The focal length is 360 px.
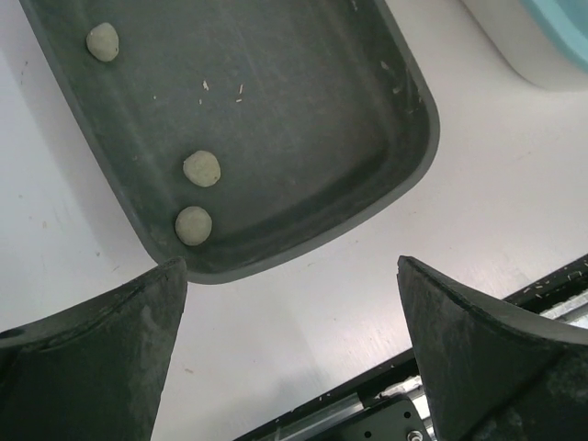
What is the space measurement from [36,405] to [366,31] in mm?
335

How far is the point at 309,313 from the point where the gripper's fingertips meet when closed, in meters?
0.200

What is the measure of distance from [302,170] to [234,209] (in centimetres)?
7.4

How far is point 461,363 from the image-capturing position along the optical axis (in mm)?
94

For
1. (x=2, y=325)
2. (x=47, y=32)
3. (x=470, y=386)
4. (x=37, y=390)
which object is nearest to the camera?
(x=37, y=390)

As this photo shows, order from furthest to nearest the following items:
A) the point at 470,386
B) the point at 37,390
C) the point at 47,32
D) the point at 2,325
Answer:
the point at 2,325 > the point at 47,32 > the point at 470,386 > the point at 37,390

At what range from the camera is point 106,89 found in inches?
13.05

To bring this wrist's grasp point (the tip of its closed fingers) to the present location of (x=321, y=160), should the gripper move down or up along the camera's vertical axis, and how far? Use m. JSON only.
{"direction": "up", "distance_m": 0.076}

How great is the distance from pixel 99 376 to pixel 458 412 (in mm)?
92

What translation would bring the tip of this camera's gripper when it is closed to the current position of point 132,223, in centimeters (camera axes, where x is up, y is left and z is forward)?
(1.7, 12.4, 12.4)

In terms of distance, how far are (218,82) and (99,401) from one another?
31.0cm

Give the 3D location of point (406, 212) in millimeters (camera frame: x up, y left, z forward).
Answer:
(8, -104, 340)

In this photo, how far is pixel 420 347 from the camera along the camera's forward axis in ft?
0.406

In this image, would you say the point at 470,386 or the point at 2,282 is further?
the point at 2,282

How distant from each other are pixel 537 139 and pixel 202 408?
410 millimetres

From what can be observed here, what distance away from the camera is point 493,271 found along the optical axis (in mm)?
340

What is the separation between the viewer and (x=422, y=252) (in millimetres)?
339

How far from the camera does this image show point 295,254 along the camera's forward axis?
274 mm

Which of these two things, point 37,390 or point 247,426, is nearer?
point 37,390

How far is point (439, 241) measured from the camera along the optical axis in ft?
1.114

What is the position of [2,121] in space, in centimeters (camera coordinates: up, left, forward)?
(9.5, 28.2, 33.8)

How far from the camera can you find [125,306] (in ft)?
0.313

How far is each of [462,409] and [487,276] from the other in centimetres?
28.2

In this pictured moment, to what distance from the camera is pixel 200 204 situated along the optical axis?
1.097ft

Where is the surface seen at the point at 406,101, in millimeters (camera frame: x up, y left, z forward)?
(101, -93, 301)

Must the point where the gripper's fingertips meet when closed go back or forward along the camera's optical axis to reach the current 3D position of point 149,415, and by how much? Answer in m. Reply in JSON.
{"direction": "back", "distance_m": 0.039}
